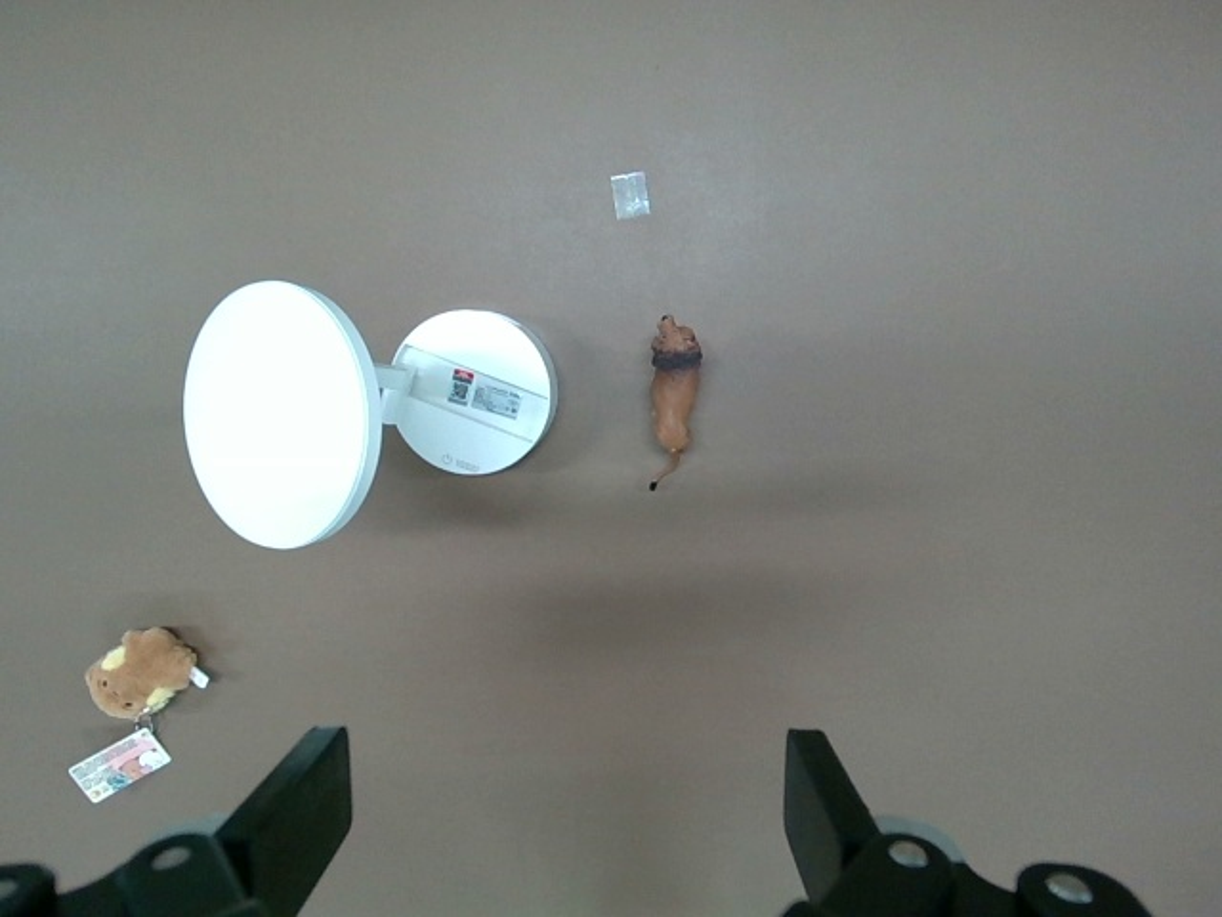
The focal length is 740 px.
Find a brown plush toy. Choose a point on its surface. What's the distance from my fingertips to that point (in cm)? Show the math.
Where the fingertips would meet: pixel (570, 746), depth ~ 16.4 cm
Brown plush toy: pixel (142, 673), depth ~ 58.8 cm
Ahead = object depth - fingertip depth = 58.8 - 16.4 = 42.4 cm
Right of the fingertips ~ -37.0 cm
Down from the fingertips ~ 10.3 cm
Straight-line distance = sqrt(ahead**2 + right**2 + down**2) = sqrt(42.4**2 + (-37.0)**2 + 10.3**2) = 57.2 cm
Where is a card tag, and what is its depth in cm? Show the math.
Position in the image: (107, 772)
Edge pixels: (81, 786), (160, 743)
Apparent span = sqrt((160 - 81)**2 + (786 - 743)**2) = 90 px
True span ~ 7.9 cm
Depth = focal length * true span / apparent span = 740 * 7.9 / 90 = 65.0 cm
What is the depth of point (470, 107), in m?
0.523
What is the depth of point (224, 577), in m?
0.601
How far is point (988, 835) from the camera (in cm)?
59.6
